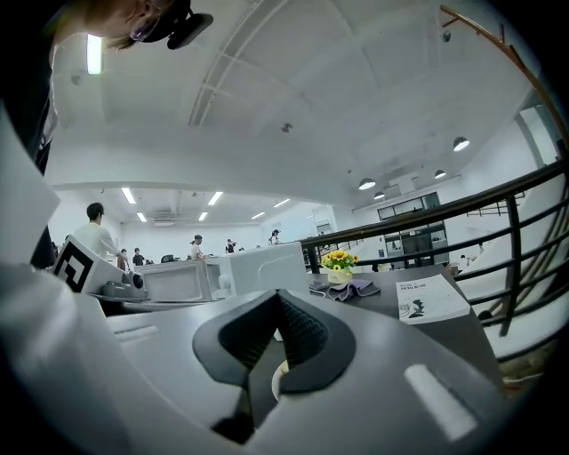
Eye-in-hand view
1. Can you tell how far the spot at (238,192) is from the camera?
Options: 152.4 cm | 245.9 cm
245.9 cm
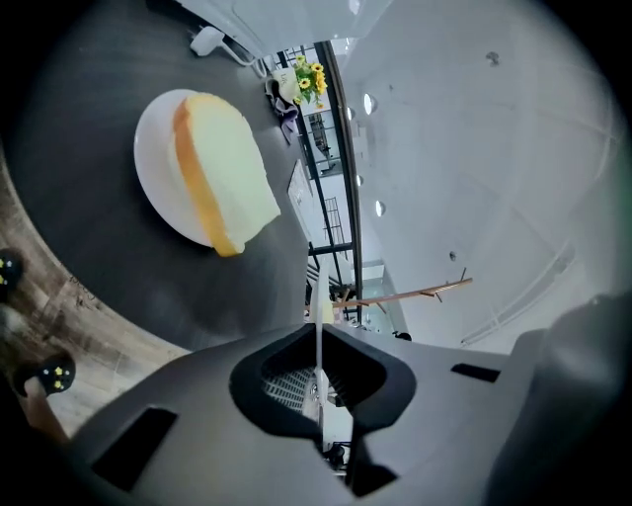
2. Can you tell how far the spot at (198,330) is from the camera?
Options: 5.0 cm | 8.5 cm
8.5 cm
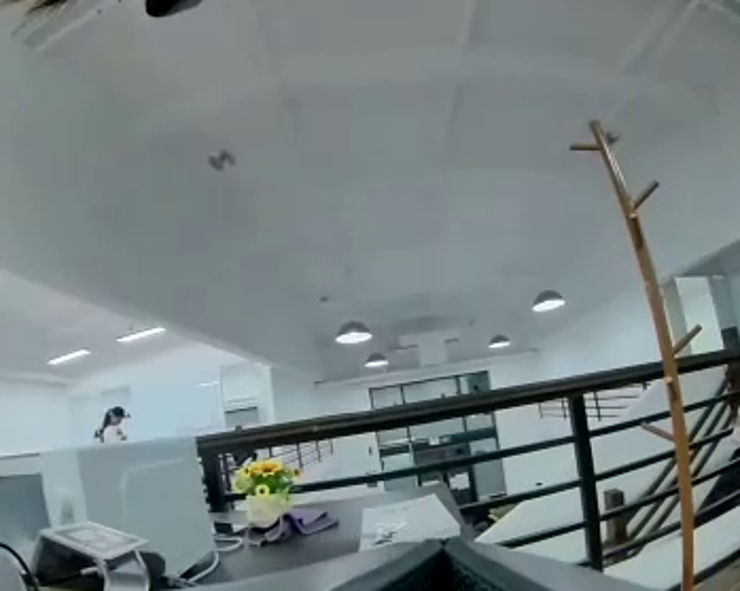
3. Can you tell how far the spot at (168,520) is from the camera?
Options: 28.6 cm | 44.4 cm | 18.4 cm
44.4 cm
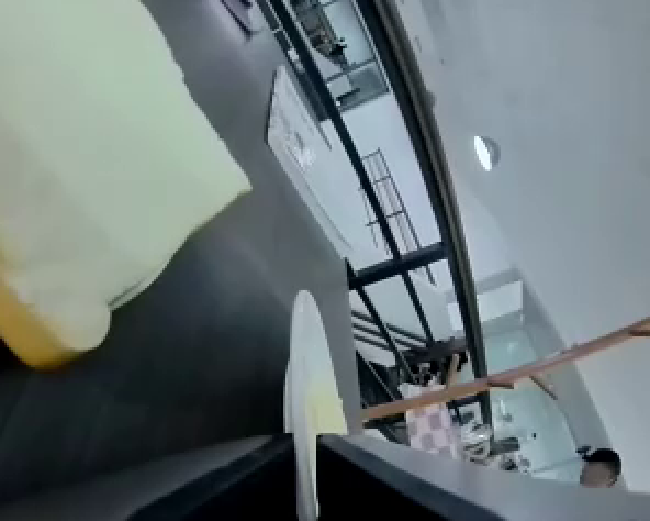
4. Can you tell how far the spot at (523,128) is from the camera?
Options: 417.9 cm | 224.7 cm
417.9 cm
